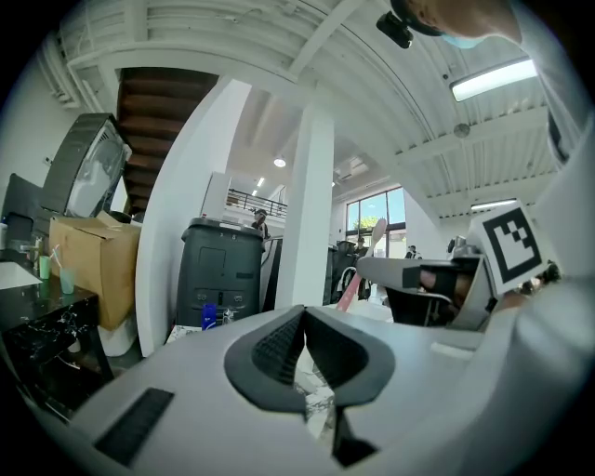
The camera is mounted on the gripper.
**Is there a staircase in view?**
Yes, at the upper left.

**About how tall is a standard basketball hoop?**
A standard basketball hoop is about 3.05 metres (10 feet) high.

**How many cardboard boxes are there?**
There is one cardboard box.

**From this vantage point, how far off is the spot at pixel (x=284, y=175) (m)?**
5.61 meters from the camera.

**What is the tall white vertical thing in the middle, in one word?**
Pillar

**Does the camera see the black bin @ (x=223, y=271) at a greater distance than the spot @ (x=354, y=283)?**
yes

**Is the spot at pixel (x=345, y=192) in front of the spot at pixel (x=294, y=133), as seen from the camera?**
no

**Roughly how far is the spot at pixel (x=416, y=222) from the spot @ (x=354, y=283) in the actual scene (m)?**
Around 6.10 meters.

